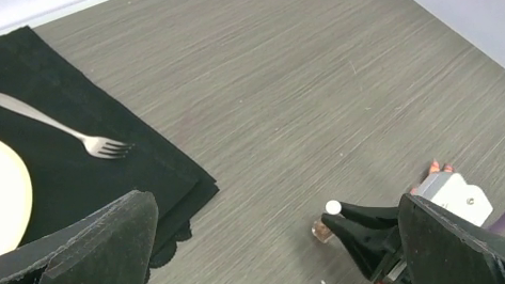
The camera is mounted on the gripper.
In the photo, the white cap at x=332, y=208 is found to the right of the gripper.
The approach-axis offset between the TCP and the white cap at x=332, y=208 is 0.149 m.
